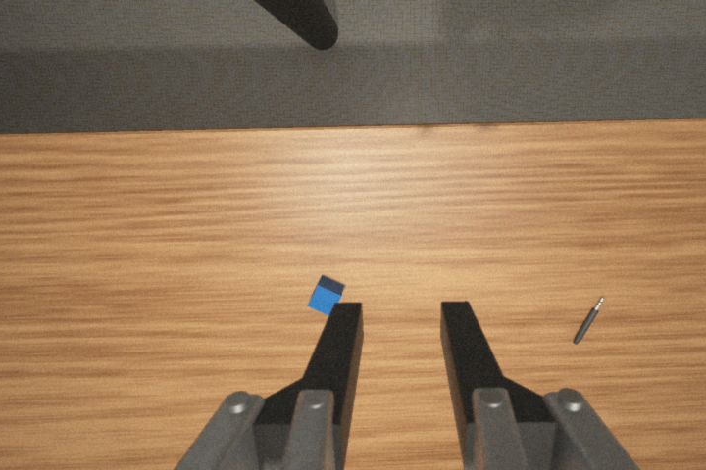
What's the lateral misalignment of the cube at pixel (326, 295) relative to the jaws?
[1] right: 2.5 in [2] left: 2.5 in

2

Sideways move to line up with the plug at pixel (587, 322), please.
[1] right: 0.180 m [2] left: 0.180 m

1

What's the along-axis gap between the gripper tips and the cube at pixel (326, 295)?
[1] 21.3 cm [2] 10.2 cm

1

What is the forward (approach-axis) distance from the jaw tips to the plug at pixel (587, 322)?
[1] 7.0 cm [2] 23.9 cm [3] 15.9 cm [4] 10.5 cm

2

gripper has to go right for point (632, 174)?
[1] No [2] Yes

2

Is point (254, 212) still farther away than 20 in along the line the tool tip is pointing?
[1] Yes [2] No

2

